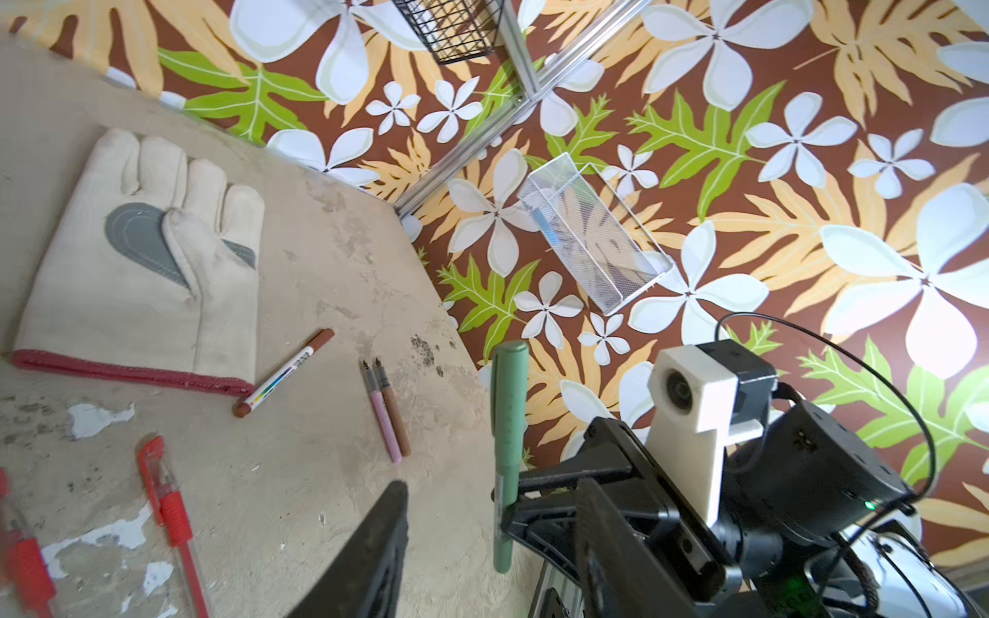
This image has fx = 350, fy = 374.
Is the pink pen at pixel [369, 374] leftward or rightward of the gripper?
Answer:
left
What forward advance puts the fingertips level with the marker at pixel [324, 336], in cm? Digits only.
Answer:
27.8
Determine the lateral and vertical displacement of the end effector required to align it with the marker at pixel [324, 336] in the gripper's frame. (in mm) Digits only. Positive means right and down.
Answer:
-186, 118
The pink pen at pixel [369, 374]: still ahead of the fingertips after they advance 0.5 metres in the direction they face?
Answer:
no
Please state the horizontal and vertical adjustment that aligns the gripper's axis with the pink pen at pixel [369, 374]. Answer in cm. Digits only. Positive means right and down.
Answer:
-14.8, 17.5
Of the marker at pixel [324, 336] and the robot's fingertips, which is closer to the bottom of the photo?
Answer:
the robot's fingertips
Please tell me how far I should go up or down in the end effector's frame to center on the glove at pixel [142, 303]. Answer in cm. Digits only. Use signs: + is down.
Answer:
2.7
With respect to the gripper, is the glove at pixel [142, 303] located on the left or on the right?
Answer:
left
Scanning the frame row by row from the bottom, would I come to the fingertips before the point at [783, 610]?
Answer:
no
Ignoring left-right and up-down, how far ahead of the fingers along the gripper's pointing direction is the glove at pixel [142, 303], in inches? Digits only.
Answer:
6.9
